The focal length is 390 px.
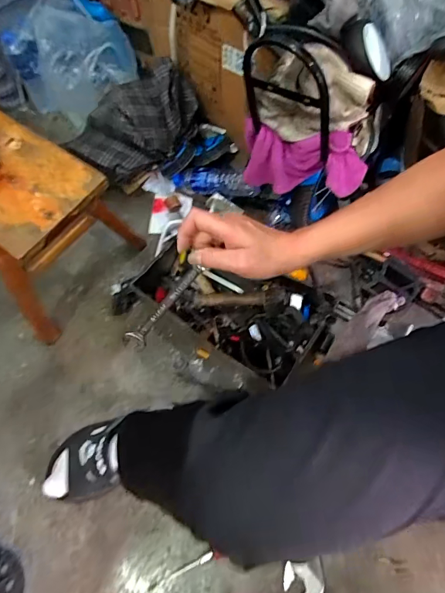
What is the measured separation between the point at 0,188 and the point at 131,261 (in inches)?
15.67

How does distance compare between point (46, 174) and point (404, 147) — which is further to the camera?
point (404, 147)

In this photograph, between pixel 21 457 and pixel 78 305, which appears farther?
pixel 78 305

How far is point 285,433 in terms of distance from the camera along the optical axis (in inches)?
11.80

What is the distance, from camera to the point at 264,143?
2.070 feet

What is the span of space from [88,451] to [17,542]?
20.5cm

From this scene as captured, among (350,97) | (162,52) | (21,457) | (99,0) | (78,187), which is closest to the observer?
(78,187)

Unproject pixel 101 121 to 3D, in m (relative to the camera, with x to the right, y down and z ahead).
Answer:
(-0.284, -0.416, 0.902)

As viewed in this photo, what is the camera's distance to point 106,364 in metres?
0.848

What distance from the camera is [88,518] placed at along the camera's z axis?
2.402 feet

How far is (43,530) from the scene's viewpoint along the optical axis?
2.407 ft

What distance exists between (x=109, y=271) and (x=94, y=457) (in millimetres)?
412

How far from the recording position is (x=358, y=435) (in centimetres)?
30.7

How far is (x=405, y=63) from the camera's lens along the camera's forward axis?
632mm

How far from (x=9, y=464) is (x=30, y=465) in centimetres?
4.2

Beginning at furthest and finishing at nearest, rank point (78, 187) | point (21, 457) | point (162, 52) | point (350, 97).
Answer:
point (162, 52) > point (21, 457) > point (350, 97) > point (78, 187)

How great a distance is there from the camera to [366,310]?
0.788 m

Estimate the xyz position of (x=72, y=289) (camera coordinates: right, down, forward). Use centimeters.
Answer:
(-33.7, -2.1, 90.1)

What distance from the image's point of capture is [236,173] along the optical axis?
872mm

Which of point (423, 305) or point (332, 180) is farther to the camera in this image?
point (423, 305)

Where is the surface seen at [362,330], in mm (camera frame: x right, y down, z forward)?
(283, 63, 793)

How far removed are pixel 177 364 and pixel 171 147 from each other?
524mm

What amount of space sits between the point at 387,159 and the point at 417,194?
0.589 metres
